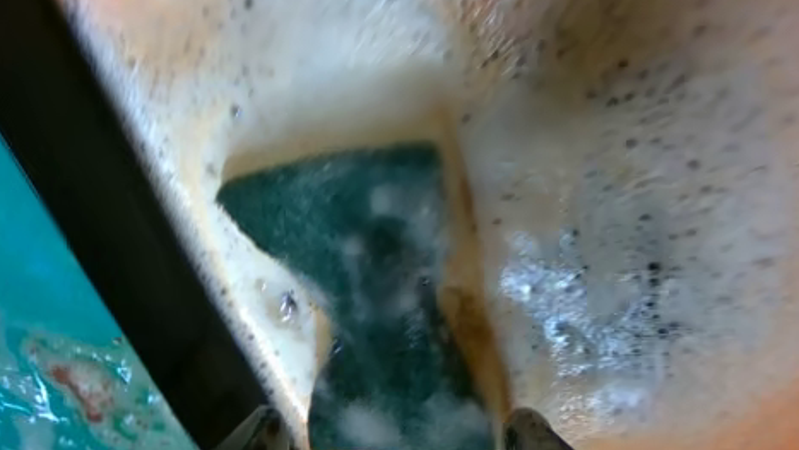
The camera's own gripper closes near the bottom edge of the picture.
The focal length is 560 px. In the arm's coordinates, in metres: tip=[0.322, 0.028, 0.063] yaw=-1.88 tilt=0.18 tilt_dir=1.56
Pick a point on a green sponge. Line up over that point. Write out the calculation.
Green sponge: pixel (366, 187)
Where the gripper would land: (418, 315)
Error right in the picture ~ -0.012 m
Error up in the picture ~ 0.029 m
Picture right, in the arm's axes = (cos(yaw), sin(yaw)) = (cos(-1.88), sin(-1.88)) = (-0.304, -0.953)
Picture up, in the arm's axes = (-sin(yaw), cos(yaw)) = (0.953, -0.304)
Move = error right * picture right + error up * picture up = -0.012 * (-0.304, -0.953) + 0.029 * (0.953, -0.304) = (0.031, 0.003) m
New position = tip + move = (0.322, 0.028) + (0.031, 0.003) = (0.353, 0.031) m
Distance to move = sqrt(0.031**2 + 0.003**2) = 0.031 m
Lined up before moving (within 0.02 m)? 0.031 >= 0.02, so no
